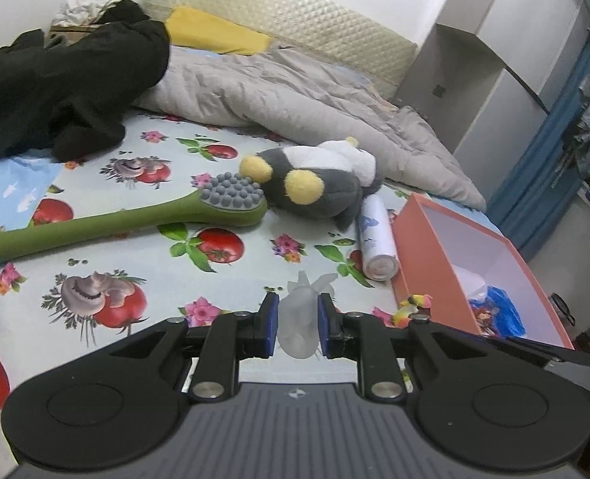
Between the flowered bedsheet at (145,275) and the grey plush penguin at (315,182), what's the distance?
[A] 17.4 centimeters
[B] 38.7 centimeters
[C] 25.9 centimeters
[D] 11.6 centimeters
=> [C] 25.9 centimeters
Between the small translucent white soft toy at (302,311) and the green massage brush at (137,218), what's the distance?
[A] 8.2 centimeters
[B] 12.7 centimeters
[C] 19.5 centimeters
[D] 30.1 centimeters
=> [D] 30.1 centimeters
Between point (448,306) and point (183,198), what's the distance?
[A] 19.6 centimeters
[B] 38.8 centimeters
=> [B] 38.8 centimeters
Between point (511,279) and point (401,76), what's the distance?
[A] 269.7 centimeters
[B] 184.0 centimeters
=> [B] 184.0 centimeters
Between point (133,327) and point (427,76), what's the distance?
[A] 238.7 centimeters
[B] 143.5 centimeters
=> [A] 238.7 centimeters
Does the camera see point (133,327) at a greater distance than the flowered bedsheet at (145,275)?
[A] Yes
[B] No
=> [B] No
